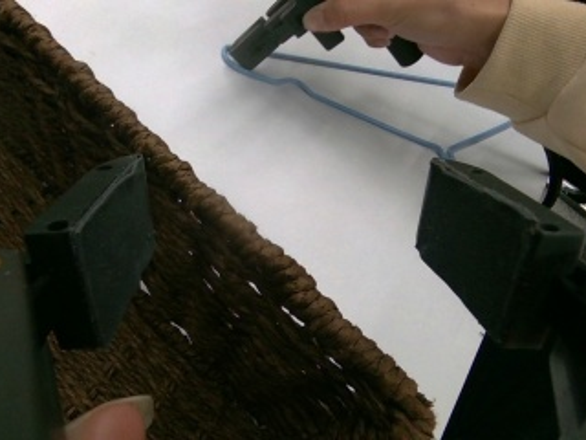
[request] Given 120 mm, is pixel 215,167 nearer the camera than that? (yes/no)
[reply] no
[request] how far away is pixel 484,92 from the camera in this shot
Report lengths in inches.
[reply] 11.4 in
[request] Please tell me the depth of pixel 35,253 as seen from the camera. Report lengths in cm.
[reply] 7.0 cm
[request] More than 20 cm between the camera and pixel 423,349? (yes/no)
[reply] yes
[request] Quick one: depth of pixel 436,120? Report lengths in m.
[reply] 0.406 m
